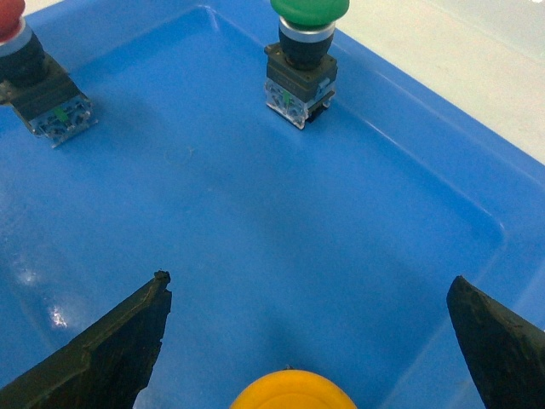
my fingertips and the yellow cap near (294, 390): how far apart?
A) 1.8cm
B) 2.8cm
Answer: B
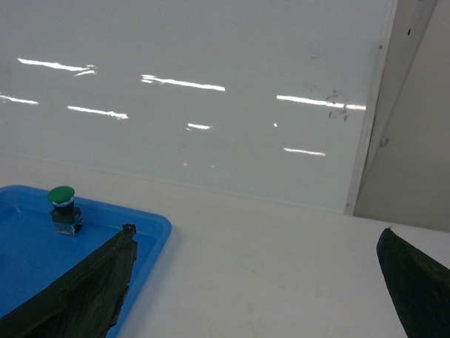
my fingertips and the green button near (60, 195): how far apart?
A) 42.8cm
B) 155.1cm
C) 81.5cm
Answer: A
